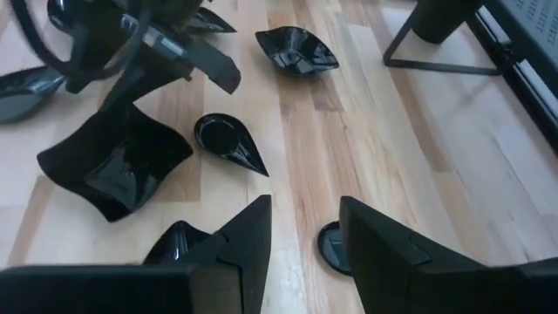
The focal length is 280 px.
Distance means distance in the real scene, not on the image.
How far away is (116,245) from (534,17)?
0.402 meters

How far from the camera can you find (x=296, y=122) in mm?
327

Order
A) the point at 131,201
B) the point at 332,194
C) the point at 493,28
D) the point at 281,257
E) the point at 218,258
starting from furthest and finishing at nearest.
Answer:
1. the point at 493,28
2. the point at 332,194
3. the point at 281,257
4. the point at 131,201
5. the point at 218,258

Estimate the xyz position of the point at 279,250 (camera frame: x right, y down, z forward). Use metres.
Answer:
(0.000, 0.081, 0.249)

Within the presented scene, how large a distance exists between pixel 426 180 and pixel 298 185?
0.511 ft

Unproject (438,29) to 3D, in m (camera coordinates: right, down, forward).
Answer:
(0.260, -0.212, 0.461)

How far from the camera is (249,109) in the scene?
0.322 m

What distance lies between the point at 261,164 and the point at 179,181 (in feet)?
0.253

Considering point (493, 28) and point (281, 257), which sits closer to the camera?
point (281, 257)

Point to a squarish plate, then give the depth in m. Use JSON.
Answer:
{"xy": [114, 166], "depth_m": 0.227}

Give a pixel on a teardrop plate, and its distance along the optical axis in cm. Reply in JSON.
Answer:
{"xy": [228, 139], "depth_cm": 28.1}

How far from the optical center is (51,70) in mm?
270

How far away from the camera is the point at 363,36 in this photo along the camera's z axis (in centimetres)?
44.6

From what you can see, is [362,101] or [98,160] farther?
[362,101]

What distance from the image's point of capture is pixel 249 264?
0.219ft

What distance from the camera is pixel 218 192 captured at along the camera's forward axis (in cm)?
26.4

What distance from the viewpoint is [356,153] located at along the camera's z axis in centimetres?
32.3

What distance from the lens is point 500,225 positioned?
1.037 feet

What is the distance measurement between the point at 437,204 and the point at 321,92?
18.8 cm
